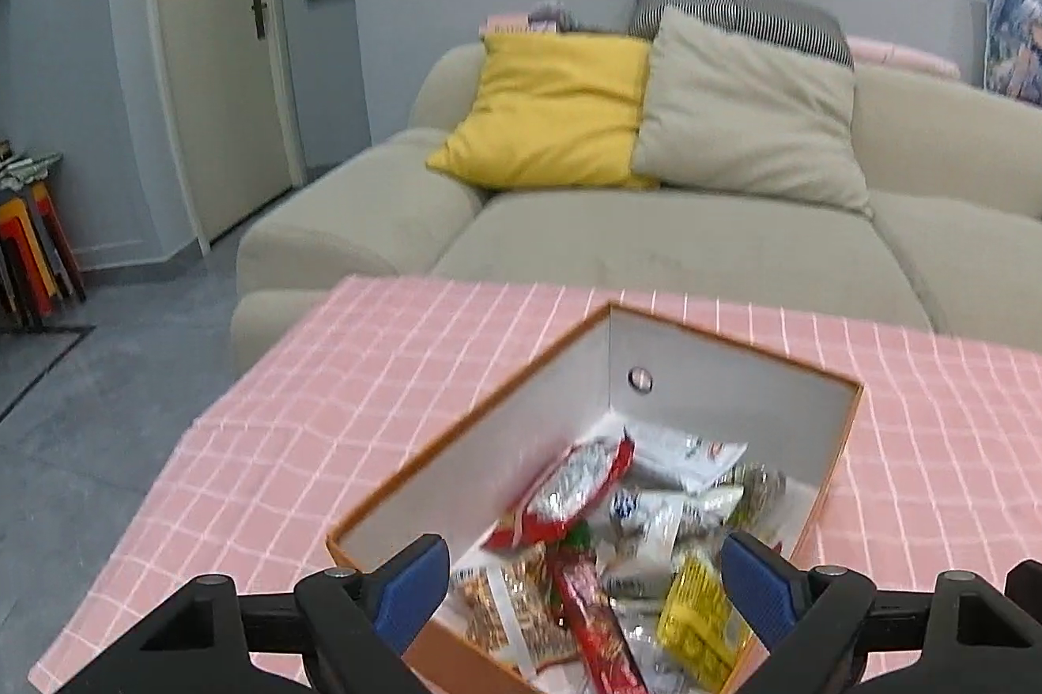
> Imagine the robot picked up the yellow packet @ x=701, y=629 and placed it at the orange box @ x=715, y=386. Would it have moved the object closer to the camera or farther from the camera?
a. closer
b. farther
b.
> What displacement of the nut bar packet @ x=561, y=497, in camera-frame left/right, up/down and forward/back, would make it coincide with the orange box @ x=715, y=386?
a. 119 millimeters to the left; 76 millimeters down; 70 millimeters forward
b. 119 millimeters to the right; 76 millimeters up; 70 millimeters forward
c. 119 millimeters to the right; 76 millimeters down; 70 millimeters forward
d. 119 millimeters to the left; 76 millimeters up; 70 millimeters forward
b.
